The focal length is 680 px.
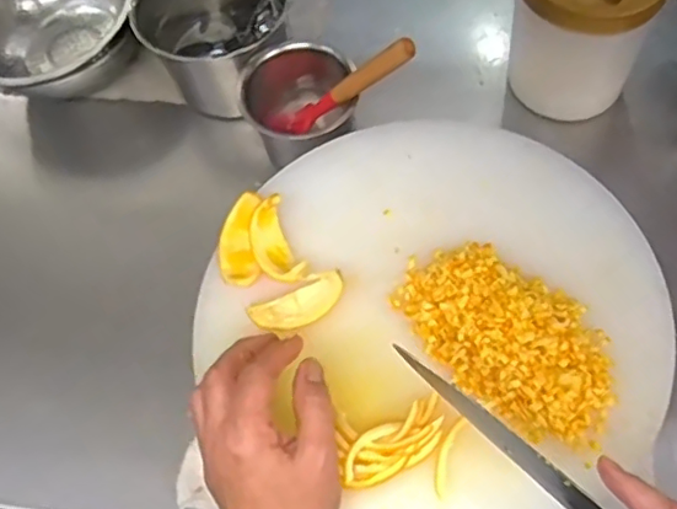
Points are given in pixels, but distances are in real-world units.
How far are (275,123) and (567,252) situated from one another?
342 millimetres

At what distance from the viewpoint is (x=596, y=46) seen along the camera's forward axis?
669mm

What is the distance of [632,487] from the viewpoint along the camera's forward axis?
0.39 metres

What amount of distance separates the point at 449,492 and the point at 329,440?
0.322 feet

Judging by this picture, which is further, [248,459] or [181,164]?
[181,164]

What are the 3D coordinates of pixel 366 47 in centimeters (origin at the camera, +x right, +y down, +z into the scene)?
(3.5, -25.6, 84.0)

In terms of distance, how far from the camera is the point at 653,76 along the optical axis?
0.75m

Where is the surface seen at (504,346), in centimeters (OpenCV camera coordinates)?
(12.1, 6.7, 49.0)

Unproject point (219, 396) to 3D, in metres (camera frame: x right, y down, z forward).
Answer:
(-0.077, 0.092, 0.461)

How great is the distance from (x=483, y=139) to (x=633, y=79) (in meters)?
0.27

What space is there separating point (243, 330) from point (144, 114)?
47.2 centimetres

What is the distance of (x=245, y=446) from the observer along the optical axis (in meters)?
0.43

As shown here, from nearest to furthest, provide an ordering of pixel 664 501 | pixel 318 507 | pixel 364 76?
pixel 664 501 → pixel 318 507 → pixel 364 76

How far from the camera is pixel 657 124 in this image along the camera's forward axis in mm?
717

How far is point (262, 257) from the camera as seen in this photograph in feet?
1.81

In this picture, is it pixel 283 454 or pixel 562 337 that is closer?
pixel 283 454

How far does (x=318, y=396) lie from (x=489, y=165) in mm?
262

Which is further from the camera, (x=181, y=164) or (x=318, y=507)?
(x=181, y=164)

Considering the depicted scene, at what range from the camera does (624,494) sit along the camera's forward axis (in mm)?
393

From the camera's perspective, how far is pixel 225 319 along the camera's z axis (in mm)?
526

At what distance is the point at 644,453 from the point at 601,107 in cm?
37.7

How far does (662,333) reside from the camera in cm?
50.0

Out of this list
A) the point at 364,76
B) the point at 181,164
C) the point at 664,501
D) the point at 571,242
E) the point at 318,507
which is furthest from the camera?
the point at 181,164
